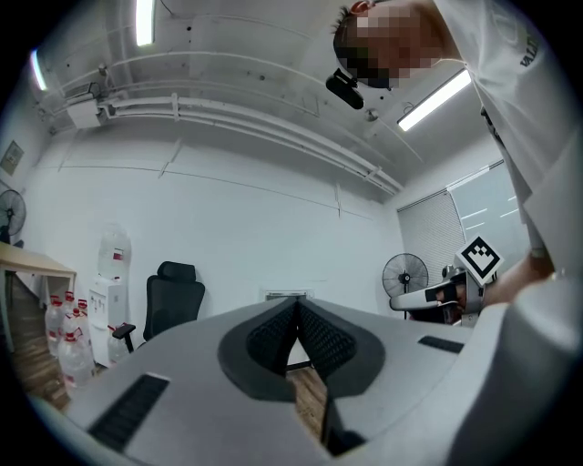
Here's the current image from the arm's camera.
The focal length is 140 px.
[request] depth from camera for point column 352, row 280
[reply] 1.79 metres.
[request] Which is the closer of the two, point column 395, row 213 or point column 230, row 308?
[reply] Point column 230, row 308.
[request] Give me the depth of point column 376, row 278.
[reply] 2.02 metres.
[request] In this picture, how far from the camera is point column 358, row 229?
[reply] 2.11 metres.
